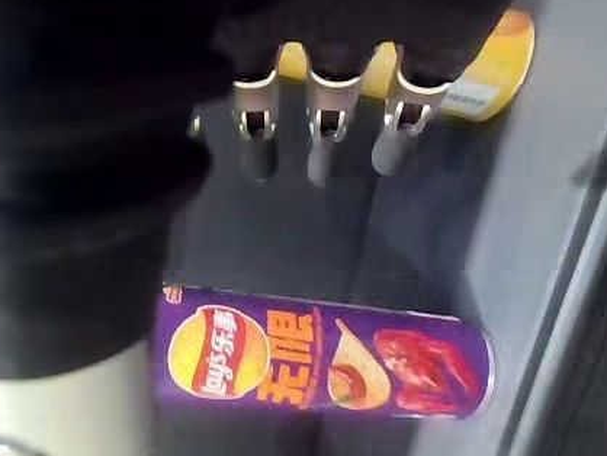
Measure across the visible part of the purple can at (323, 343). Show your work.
Actual span ≈ 4.6 cm
Endpoints: (319, 409), (327, 304)
Apparent span = √((327 − 319)² + (409 − 304)²) = 105 px
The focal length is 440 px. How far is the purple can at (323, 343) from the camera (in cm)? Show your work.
Depth = focal length × actual span ÷ apparent span = 440 × 4.6 ÷ 105 = 19.3 cm
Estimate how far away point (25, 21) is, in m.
0.039
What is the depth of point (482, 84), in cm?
20.8
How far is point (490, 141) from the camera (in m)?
0.228
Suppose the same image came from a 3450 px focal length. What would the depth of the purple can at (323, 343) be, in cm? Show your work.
Depth = focal length × actual span ÷ apparent span = 3450 × 4.6 ÷ 105 = 151.1 cm
